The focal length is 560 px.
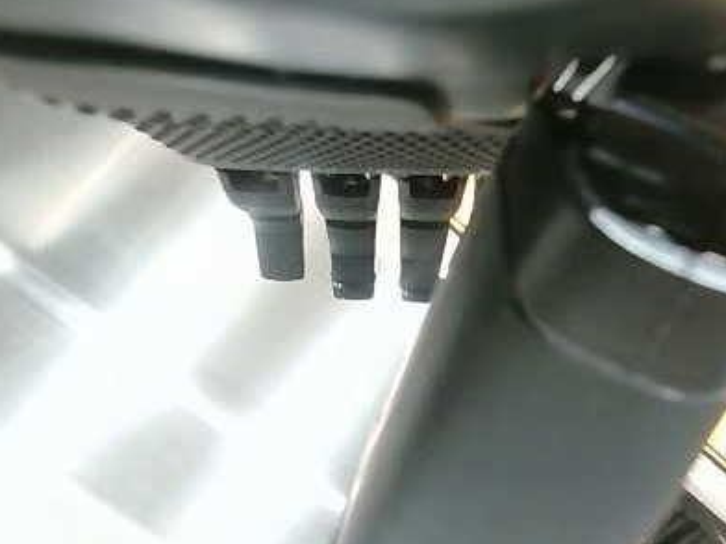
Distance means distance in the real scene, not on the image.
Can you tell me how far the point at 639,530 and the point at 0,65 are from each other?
86 millimetres

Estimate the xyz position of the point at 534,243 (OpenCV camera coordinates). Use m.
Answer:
(0.017, -0.003, 0.054)

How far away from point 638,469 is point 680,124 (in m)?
0.04

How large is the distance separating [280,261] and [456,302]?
109mm

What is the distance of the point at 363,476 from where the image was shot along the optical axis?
8.7cm

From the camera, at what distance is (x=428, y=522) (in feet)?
0.23

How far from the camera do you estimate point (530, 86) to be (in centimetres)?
5.6

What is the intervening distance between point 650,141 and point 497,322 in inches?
0.90

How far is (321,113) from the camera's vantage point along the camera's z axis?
65 millimetres

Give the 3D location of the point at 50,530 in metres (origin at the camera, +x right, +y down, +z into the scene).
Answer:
(-0.082, 0.069, 0.153)

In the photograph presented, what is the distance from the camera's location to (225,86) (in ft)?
0.20

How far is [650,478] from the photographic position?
0.06 meters

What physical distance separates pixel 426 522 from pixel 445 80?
0.05m

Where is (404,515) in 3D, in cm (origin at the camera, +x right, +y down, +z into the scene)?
(0.6, 3.3, 7.4)

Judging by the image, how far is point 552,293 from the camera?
54 mm

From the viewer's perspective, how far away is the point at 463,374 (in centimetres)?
6.3

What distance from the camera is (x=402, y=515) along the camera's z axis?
2.91 inches
